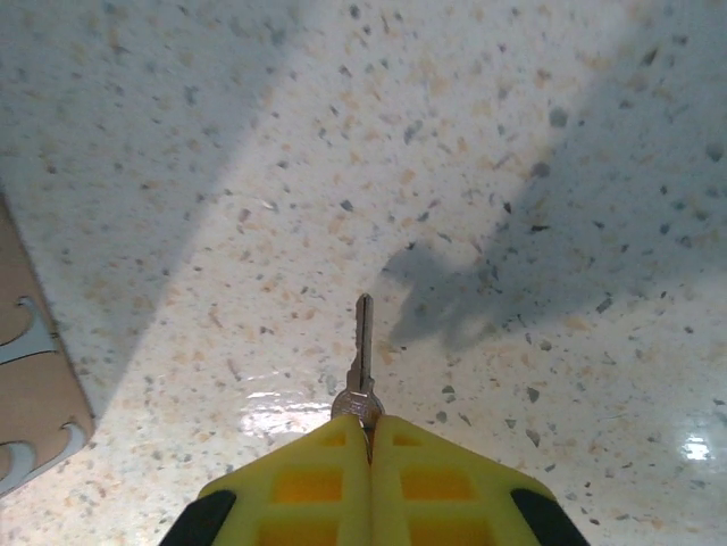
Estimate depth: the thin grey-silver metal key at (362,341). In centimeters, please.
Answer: 10.3 cm
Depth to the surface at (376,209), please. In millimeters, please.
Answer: 99 mm
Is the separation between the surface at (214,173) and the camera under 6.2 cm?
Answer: no
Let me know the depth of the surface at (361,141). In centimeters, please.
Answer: 9.7 cm
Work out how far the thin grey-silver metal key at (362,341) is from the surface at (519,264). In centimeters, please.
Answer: 3.9 cm
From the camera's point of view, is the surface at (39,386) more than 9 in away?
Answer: no
